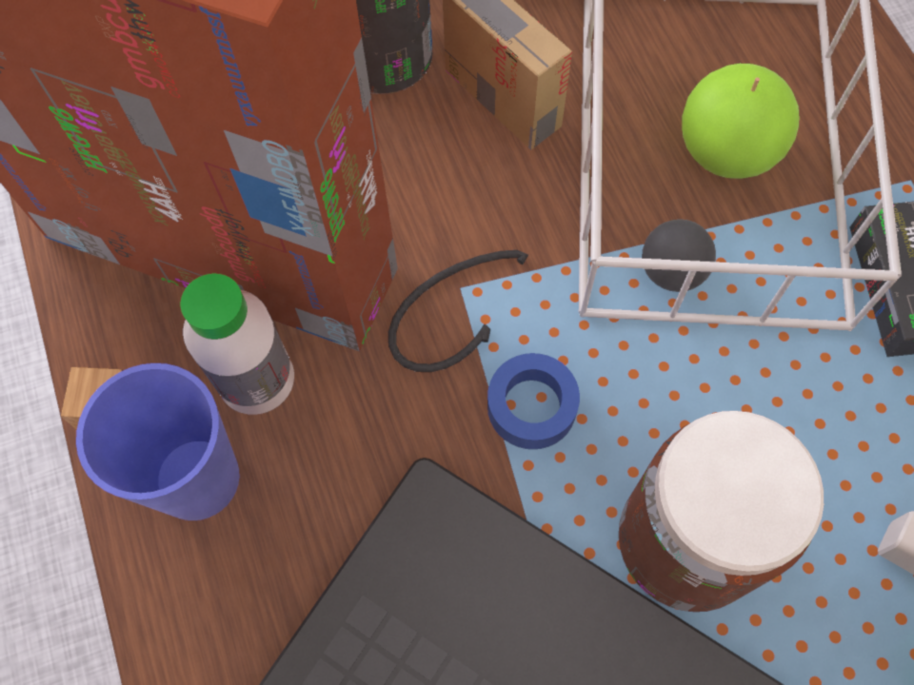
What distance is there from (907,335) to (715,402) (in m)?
0.112

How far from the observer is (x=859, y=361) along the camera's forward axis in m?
0.586

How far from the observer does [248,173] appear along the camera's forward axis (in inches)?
17.02

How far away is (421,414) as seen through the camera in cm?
57.9

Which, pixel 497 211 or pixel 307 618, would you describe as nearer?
pixel 307 618

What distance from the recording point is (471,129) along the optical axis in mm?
652

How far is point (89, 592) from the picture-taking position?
4.191 ft

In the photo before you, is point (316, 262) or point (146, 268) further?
point (146, 268)

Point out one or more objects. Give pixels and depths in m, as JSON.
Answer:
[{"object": "box", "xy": [507, 65], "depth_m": 0.594}]

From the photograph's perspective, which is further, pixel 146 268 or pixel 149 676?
pixel 146 268

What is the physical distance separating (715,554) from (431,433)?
196 mm

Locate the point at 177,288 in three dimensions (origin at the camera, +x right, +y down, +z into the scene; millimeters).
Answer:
(-171, -33, 612)

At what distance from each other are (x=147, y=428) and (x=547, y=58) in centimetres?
30.6

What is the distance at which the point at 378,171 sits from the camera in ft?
1.655

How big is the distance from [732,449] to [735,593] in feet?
0.239

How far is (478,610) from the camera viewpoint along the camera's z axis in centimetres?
52.5

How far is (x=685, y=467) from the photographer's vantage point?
1.451ft

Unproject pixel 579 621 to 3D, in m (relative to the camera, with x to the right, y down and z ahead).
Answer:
(0.064, 0.146, 0.522)
